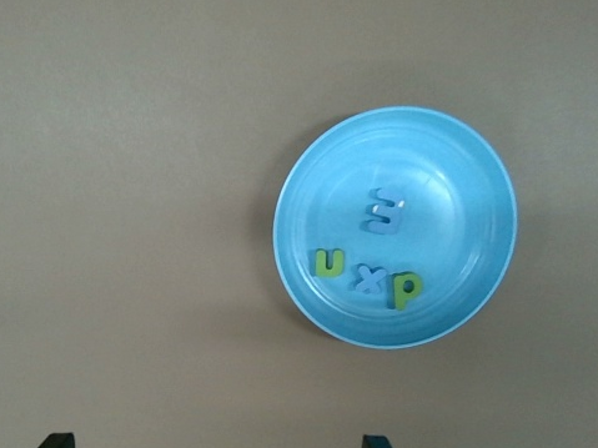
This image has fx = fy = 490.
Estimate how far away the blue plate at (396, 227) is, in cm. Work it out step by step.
Actual size ≈ 19.8 cm
Opposite edges: (274, 227), (516, 227)
Size in pixels = 516 − 274 = 242 px
Depth = focal length × actual size / size in pixels = 490 × 19.8 / 242 = 40.1 cm
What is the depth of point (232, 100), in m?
0.398
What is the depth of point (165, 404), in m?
0.458
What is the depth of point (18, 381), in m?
0.454
